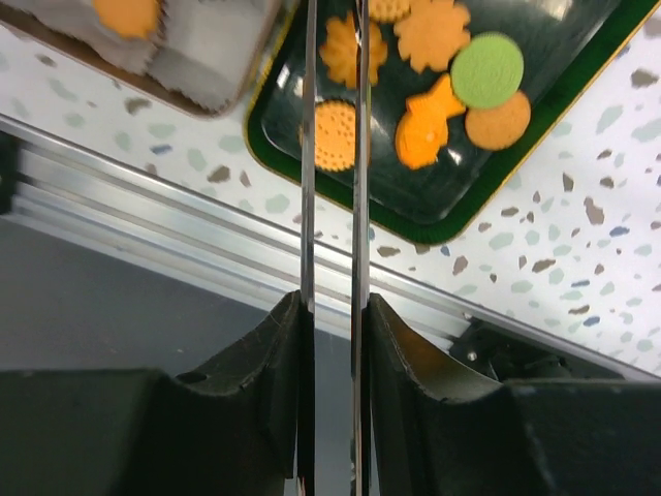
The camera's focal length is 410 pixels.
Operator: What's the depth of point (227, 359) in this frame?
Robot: 3.4 inches
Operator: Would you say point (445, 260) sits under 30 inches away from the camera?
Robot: Yes
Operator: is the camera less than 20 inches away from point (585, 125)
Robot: Yes
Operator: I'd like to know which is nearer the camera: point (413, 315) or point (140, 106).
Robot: Point (140, 106)
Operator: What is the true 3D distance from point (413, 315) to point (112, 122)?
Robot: 11.8 inches
